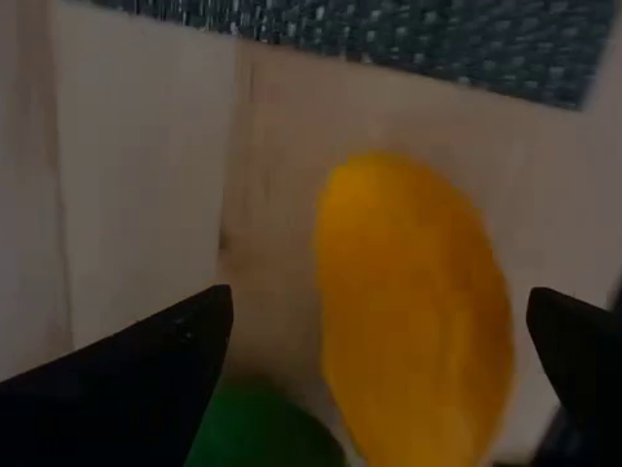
Point (561, 387) or point (1, 131): which one is nearer the camera?
point (561, 387)
Tell me the distance from the viewpoint to point (312, 129).
13.1cm
Let me know the depth of point (69, 65).
12.2cm
